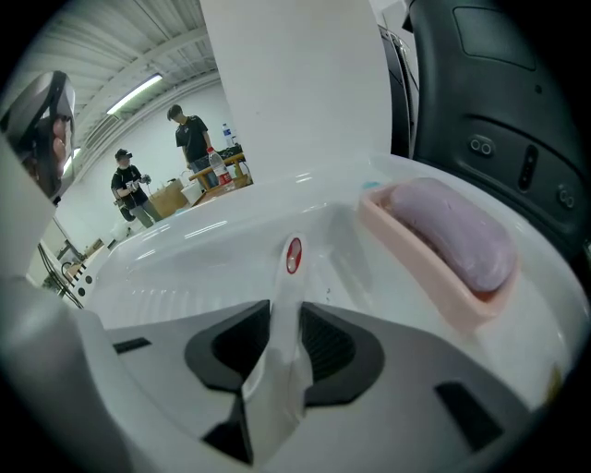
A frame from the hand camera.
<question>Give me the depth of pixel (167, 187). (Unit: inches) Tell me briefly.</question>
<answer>The range from the camera to pixel (167, 187) is 109.1 inches.</answer>
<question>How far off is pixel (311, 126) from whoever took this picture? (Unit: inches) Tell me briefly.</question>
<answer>The depth of pixel (311, 126) is 5.8 inches.</answer>
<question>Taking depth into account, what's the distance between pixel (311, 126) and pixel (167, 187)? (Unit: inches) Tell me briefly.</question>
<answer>The straight-line distance between pixel (311, 126) and pixel (167, 187) is 166.1 inches.</answer>
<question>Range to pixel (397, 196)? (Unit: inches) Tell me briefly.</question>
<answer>In camera coordinates, pixel (397, 196) has a depth of 3.2 inches.</answer>
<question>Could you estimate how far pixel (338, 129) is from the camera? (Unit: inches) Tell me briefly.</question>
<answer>Pixel (338, 129) lies at roughly 6.1 inches from the camera.</answer>
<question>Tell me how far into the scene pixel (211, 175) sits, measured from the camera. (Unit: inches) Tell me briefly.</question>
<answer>From where the picture was taken, pixel (211, 175) is about 30.9 inches away.</answer>
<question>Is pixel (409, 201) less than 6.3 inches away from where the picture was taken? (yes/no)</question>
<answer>Yes.</answer>
